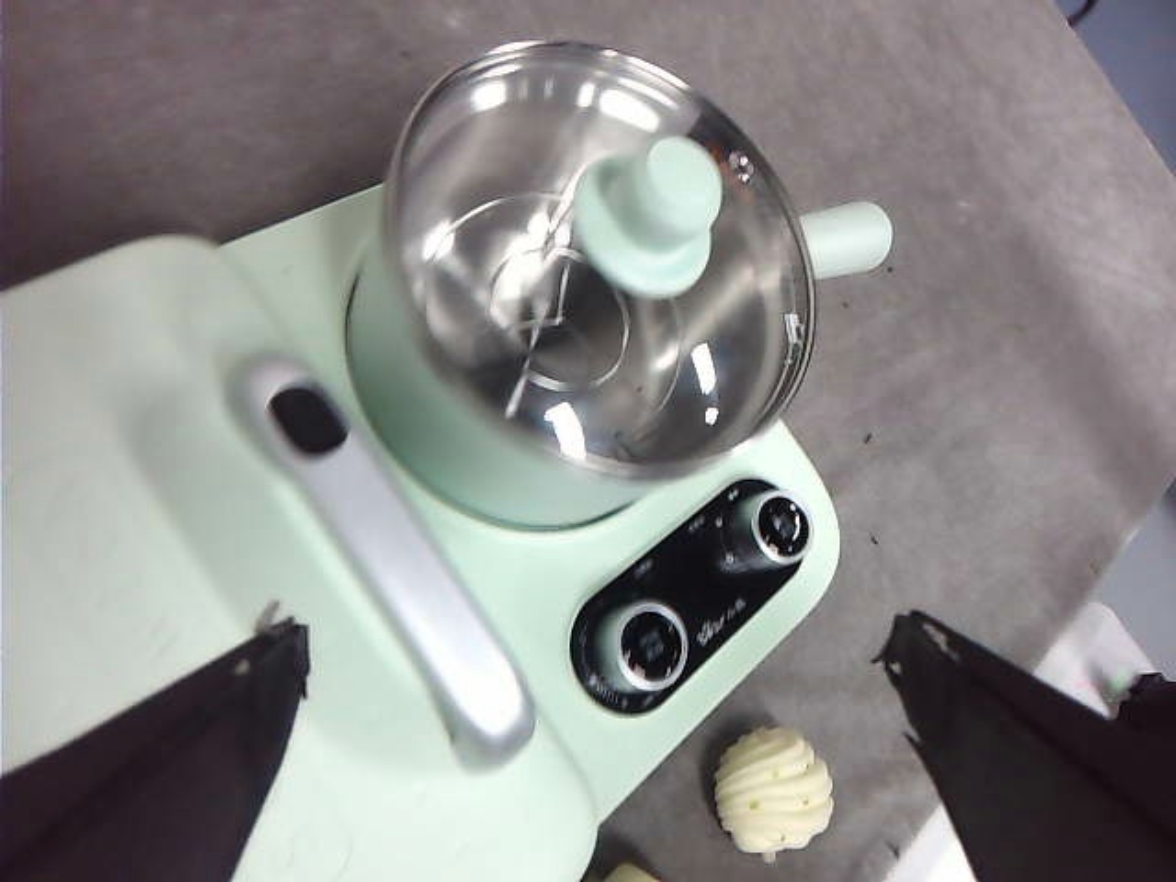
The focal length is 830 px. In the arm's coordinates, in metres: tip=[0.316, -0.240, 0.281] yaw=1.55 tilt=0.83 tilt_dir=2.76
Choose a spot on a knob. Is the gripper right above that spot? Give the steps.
Knob: pixel (644, 642)
Going straight down, the gripper lands at: (414, 728)
Gap right in the image: about 0.087 m
Gap up in the image: about 0.034 m
Image right, in the arm's axes = (cos(yaw), sin(yaw)) = (cos(1.55), sin(1.55)) = (0.021, 1.000)
Image up, in the arm's axes = (-sin(yaw), cos(yaw)) = (-1.000, 0.021)
Move = gap right * image right + gap up * image up = 0.087 * (0.021, 1.000) + 0.034 * (-1.000, 0.021) = (-0.032, 0.088) m
Goal = tip + move = (0.316, -0.240) + (-0.032, 0.088) = (0.284, -0.152) m
Distance to move = sqrt((-0.032)^2 + 0.088^2) = 0.094 m
Lined up (within 0.02 m)? 0.094 >= 0.02, so no
